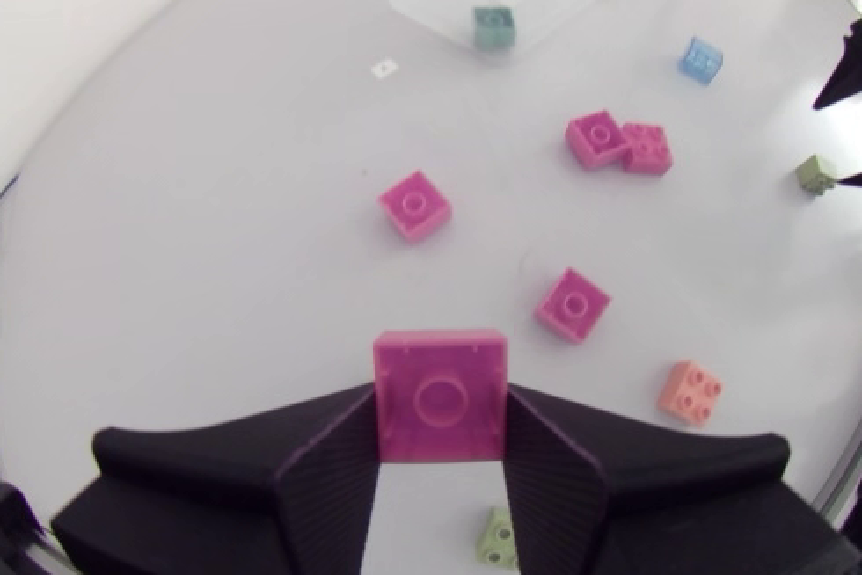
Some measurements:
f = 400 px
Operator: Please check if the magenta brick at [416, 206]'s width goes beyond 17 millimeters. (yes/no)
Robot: yes
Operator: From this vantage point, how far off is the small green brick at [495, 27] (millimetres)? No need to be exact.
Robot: Estimated at 250 millimeters.
